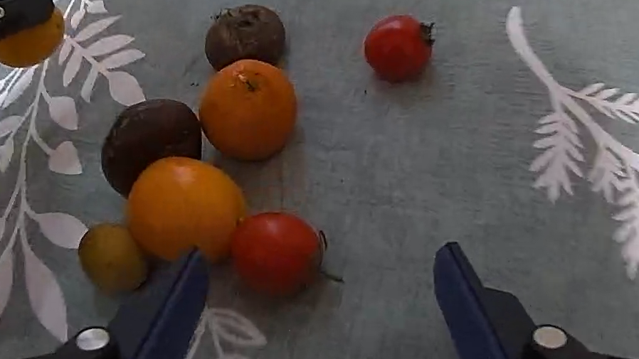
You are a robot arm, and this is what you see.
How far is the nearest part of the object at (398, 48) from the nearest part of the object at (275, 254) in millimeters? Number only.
82
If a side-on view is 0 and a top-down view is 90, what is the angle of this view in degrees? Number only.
54
